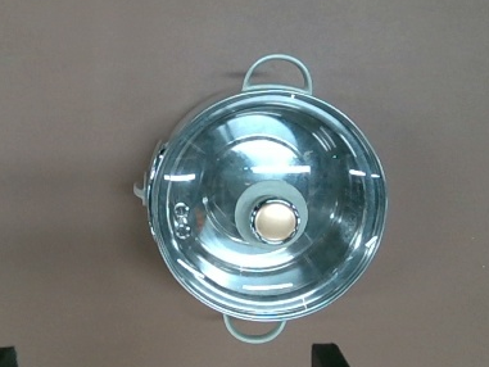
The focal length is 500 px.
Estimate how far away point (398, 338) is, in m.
0.649
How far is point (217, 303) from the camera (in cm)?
52.7
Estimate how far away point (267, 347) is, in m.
0.653
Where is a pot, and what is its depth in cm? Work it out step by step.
Pixel: (262, 193)
Edge pixels: (174, 277), (359, 129)
Span in the image = sqrt((359 - 174)**2 + (277 - 129)**2) = 237 px
Actual span ~ 23.9 cm
Distance from the camera = focal length * actual span / span in the image = 500 * 23.9 / 237 = 50.4 cm
